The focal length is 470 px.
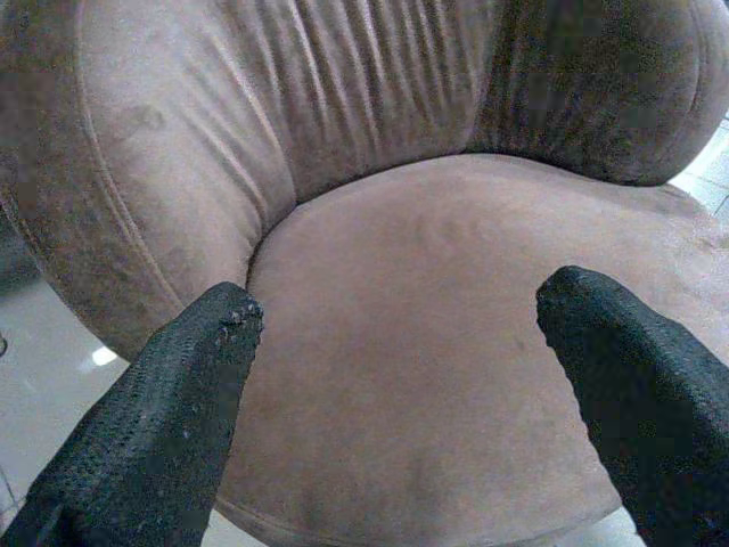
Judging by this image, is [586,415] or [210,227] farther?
[210,227]

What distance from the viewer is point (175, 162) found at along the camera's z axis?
0.46 m

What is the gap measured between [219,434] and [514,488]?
0.40 metres

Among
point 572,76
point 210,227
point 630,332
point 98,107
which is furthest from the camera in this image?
point 572,76

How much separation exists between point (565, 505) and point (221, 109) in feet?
1.78

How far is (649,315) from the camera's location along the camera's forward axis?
8.1 centimetres

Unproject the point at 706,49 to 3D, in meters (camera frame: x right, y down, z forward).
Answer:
(0.440, -0.290, 0.601)

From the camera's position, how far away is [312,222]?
671 millimetres

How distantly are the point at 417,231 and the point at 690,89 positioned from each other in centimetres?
40.8

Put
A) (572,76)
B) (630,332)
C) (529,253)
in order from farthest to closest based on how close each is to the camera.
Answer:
(572,76) → (529,253) → (630,332)

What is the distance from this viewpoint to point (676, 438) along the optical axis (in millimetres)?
65

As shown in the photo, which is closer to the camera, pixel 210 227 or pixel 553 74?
pixel 210 227

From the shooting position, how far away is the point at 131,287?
16.44 inches

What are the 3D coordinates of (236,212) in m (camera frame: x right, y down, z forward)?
(-0.155, -0.074, 0.560)

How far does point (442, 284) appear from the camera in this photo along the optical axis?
0.55 m

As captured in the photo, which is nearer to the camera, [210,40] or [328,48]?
[210,40]

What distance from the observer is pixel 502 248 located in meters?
0.59

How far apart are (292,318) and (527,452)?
11.16 inches

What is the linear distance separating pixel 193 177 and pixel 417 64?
0.39 metres

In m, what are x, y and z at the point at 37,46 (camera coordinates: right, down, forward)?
(-0.284, -0.197, 0.406)

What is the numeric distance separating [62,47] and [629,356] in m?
0.50

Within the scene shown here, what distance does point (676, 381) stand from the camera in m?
0.07

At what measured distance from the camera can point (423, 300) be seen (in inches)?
20.90
